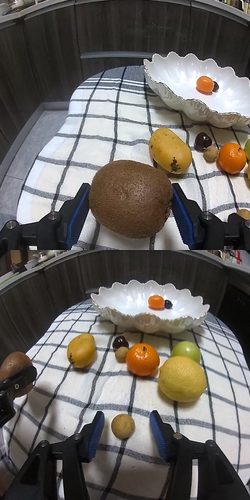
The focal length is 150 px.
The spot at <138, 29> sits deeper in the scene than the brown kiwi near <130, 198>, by 61.4 cm.
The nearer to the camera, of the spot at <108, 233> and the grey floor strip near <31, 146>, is the spot at <108, 233>.
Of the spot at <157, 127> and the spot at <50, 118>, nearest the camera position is the spot at <157, 127>.
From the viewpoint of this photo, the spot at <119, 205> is 8.5 cm away.
